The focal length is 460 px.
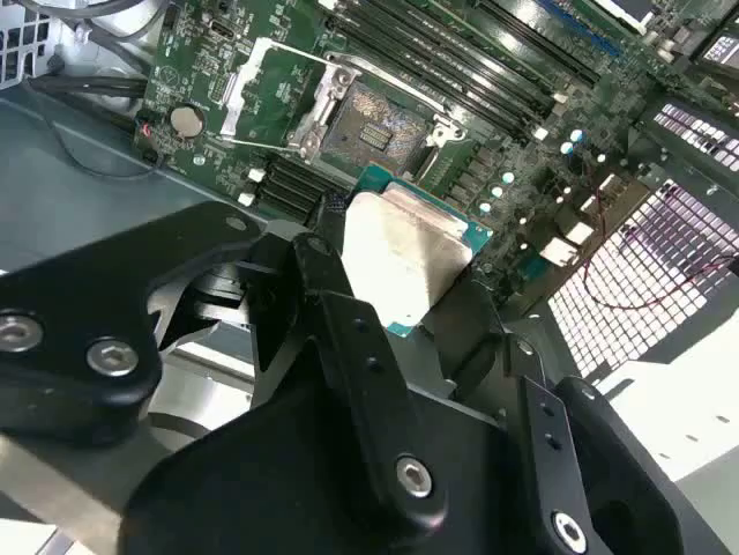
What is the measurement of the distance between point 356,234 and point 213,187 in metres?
0.22

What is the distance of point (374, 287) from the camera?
144mm

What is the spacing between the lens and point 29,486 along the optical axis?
5.6 cm

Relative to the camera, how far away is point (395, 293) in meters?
0.15

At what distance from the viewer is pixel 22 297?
0.06 m

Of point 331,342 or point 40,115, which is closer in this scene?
point 331,342

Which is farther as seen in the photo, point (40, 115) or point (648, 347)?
point (40, 115)

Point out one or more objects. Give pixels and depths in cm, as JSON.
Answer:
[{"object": "cpu cover", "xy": [270, 93], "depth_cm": 29.0}]

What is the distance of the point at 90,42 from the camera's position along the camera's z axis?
291 mm

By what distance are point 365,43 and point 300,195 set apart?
11.0cm

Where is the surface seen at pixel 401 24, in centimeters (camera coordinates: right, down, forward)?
(2.0, -14.5, 26.3)

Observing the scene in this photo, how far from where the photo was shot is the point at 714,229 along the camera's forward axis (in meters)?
0.23

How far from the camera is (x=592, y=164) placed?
0.31 metres

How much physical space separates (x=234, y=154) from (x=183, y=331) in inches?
9.34

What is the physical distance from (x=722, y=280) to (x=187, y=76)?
1.048 ft

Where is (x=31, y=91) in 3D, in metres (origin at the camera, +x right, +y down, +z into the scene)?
(-0.206, -0.112, 0.277)

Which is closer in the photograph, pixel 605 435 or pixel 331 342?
pixel 331 342

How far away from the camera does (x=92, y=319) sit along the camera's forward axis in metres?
0.06
